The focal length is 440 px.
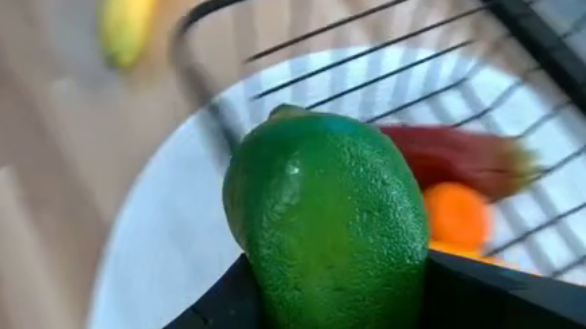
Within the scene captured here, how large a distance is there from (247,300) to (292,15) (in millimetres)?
304

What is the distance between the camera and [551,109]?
1.038ft

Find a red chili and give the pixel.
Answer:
[452, 153]

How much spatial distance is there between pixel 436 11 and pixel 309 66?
0.377 ft

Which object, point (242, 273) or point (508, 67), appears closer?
point (242, 273)

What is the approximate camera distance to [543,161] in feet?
0.979

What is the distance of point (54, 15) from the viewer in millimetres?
336

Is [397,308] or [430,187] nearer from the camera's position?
[397,308]

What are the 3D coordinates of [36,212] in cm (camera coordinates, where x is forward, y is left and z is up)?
(27.1, 16.1, -3.1)

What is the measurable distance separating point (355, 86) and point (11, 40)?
0.836 feet

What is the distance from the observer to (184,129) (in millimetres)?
299

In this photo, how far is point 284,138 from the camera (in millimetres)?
93

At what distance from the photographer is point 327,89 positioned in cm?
31.6

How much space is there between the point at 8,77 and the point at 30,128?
4.7 cm

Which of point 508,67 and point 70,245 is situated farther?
point 508,67

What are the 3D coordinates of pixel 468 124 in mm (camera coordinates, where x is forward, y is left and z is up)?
(308, -123, 28)

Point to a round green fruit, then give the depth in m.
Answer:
(331, 254), 0.085 m

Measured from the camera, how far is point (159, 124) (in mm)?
301

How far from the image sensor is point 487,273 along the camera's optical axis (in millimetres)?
73
